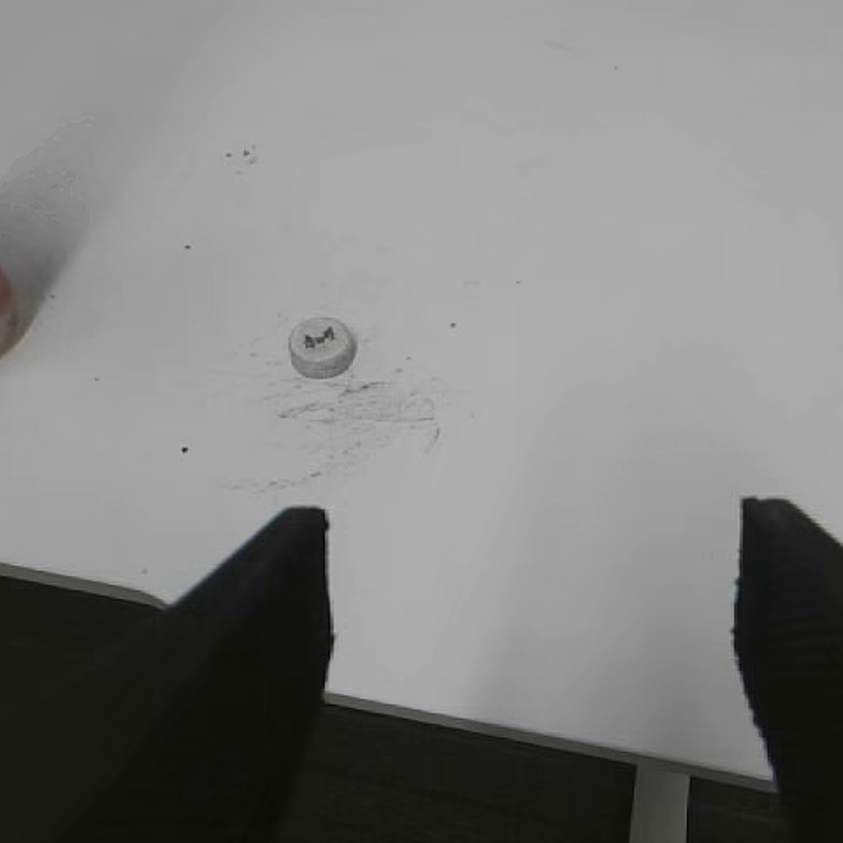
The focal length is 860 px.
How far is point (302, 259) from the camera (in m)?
0.464
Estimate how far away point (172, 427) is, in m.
0.398
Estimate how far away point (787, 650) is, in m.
0.101
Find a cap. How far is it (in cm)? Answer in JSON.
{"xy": [322, 345], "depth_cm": 41.7}
